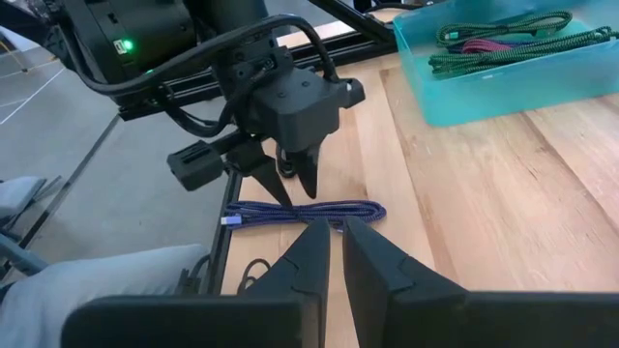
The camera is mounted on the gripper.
If the end effector travels 0.1 m straight along where it's pointed, does it stop short of the teal bin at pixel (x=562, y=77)?
Answer: Yes
is the teal bin more right than the gripper fingers
Answer: Yes
